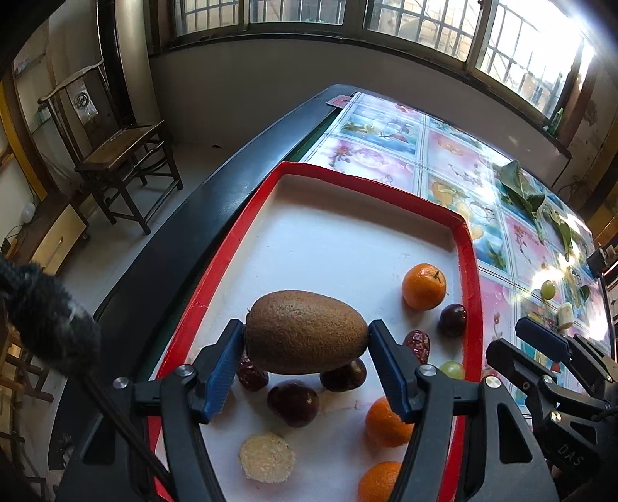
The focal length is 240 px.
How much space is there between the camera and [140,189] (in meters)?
1.29

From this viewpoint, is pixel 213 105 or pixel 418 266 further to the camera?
pixel 213 105

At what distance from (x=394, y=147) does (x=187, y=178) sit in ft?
4.71

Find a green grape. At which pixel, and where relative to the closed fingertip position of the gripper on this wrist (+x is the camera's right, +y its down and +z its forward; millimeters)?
(453, 370), offset (103, 41, 0)

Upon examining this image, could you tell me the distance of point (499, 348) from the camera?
9.2 cm

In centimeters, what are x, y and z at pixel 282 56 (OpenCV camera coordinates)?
(-12.1, -105.3, 88.4)

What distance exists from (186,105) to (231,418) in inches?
70.52

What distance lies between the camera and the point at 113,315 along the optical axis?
0.15 m

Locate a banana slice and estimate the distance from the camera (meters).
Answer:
(267, 457), 0.096 meters

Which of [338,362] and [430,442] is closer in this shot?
[430,442]

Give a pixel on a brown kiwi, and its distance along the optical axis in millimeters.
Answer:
(305, 332), 94 millimeters

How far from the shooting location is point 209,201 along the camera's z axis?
222mm

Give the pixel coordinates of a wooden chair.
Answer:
(116,151)

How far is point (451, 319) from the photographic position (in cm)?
15.3

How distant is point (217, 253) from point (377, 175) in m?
0.21

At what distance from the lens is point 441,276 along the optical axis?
0.16 meters

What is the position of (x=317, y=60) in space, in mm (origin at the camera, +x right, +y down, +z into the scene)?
(55, -989, 867)

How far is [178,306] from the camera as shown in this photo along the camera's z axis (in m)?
0.17

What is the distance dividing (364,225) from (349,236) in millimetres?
21

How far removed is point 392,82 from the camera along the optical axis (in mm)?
844

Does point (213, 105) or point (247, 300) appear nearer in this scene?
point (247, 300)

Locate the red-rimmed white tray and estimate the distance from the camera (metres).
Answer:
(469,270), 0.177 metres
